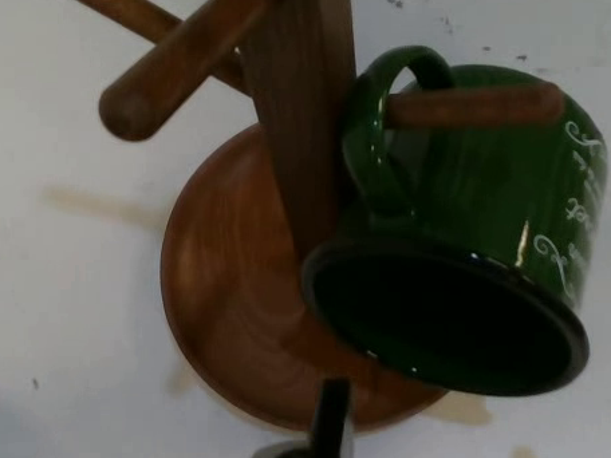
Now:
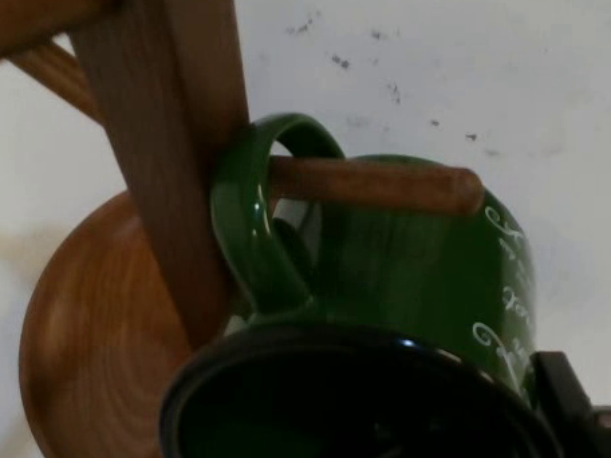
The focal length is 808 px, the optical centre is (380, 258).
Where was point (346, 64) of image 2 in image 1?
[400, 4]
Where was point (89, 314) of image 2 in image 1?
[212, 254]
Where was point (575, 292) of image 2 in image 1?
out of view
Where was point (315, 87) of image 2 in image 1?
[374, 30]
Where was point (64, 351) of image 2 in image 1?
[197, 287]
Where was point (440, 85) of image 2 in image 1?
[488, 12]
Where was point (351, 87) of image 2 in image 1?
[407, 25]
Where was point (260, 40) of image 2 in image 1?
out of view
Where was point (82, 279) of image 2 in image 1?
[202, 225]
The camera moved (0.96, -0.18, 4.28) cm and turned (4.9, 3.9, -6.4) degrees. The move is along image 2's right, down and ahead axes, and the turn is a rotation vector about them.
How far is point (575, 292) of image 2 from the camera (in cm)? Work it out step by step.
Match in image 1: out of view, so can't triangulate
Estimated depth ≈ 34.1 cm
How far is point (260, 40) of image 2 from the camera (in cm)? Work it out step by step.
Match in image 1: out of view, so can't triangulate
Estimated depth ≈ 38.8 cm
